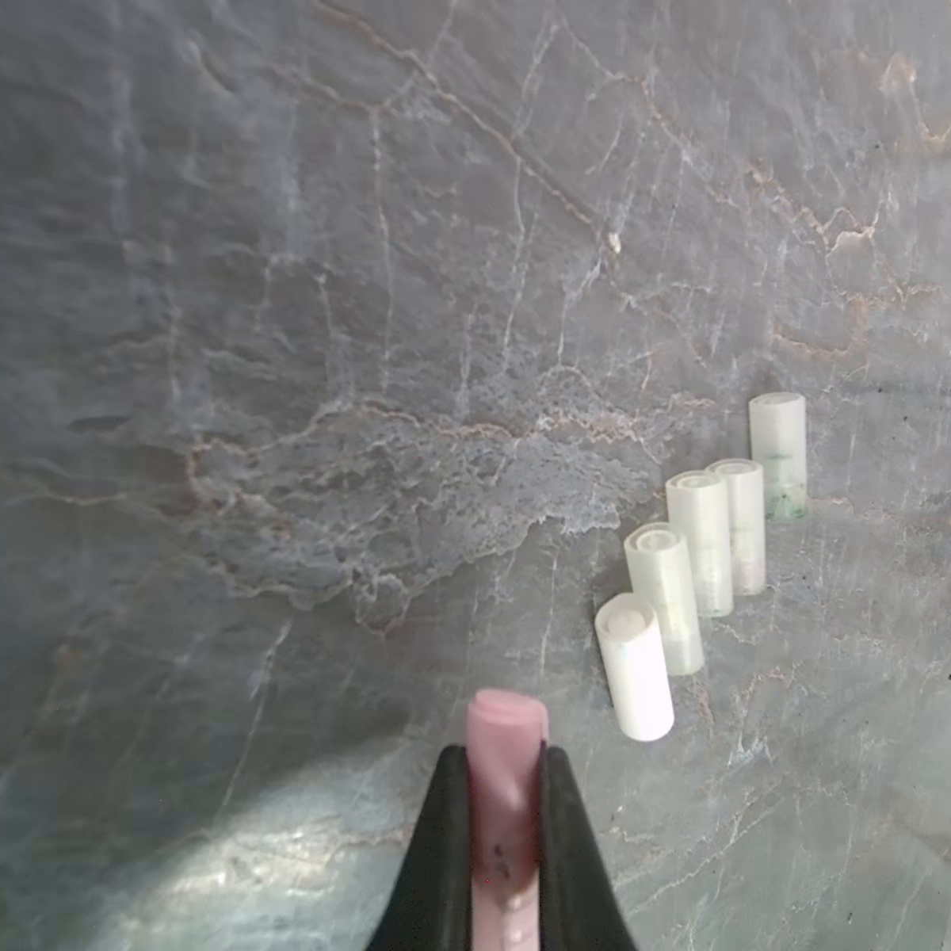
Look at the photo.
The range from the camera to the white cap at x=628, y=632 is 5.0 inches.
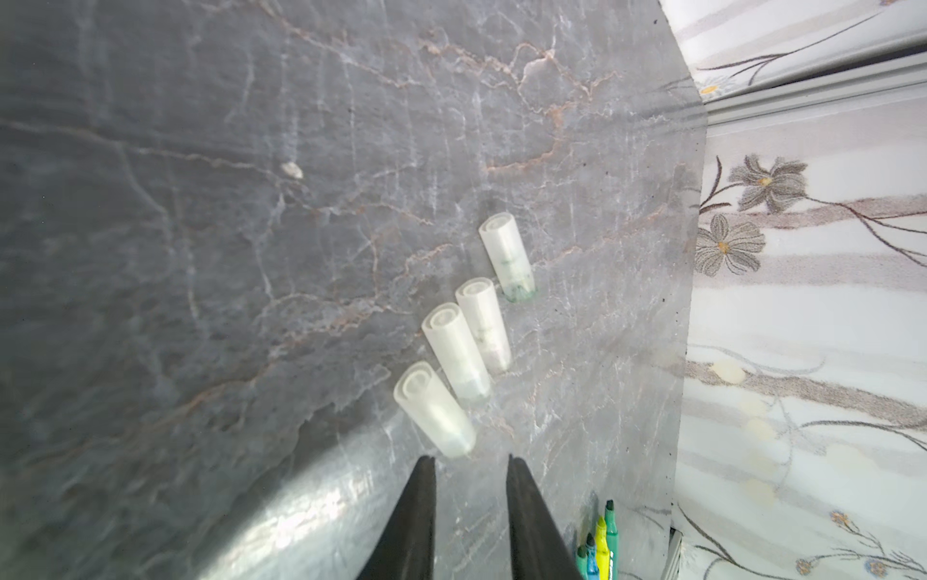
The range from the camera to the yellow highlighter at x=603, y=554 is 10.2 inches.
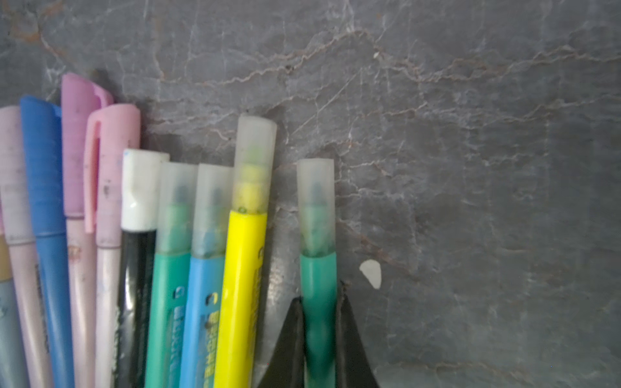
The range from the camera to the cap at x=143, y=162 is 3.5 inches.
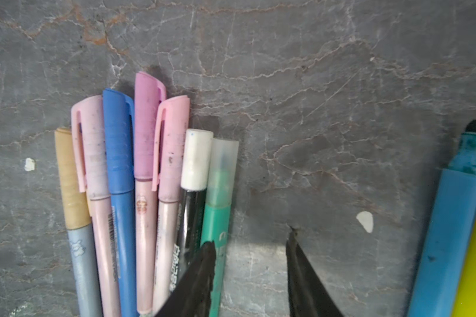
The range from the camera to the blue marker at x=458, y=193 is 3.9 inches.
